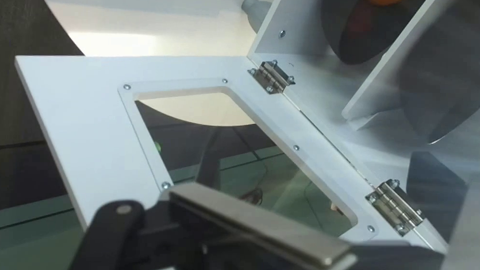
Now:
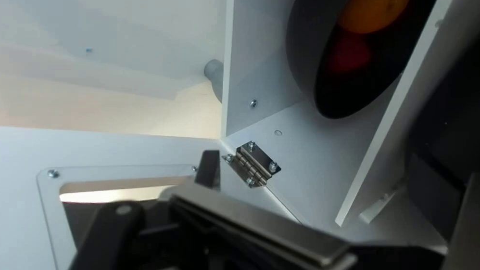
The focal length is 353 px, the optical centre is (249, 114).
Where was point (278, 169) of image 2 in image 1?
[293, 83]
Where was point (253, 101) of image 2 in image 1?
[282, 31]
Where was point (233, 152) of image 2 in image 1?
[257, 66]
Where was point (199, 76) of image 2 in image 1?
[238, 6]
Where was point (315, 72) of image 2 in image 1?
[352, 5]
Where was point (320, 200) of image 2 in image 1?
[323, 109]
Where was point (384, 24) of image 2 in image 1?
[390, 1]
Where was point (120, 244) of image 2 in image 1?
on the gripper
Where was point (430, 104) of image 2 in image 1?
[433, 27]
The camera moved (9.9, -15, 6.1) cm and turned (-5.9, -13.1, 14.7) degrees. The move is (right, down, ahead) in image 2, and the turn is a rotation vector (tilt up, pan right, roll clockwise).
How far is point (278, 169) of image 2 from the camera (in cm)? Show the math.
Match in image 1: (293, 83)
Lens distortion: small
Without the rotation = (293, 83) rotated by (5.9, 13.1, -14.7) degrees = (364, 22)
Parallax in y = 22 - 169 = -147 px
Pixels from centre = 22 - 114 = -92 px
Depth = (focal length × move down - pixels from centre × move ahead) / parallax = (353 × (-15) - (-92) × 6.1) / (-147) = (-5295 - (-561.2)) / (-147) = -4733.8 / (-147) = 32.2 cm
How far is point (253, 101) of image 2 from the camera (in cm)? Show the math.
Match in image 1: (282, 31)
Lens distortion: small
Without the rotation = (282, 31) rotated by (5.9, 13.1, -14.7) degrees = (339, -30)
Parallax in y = -30 - 101 = -131 px
Pixels from centre = -30 - 114 = -144 px
Depth = (focal length × move down - pixels from centre × move ahead) / parallax = (353 × (-15) - (-144) × 6.1) / (-131) = (-5295 - (-878.4)) / (-131) = -4416.6 / (-131) = 33.7 cm
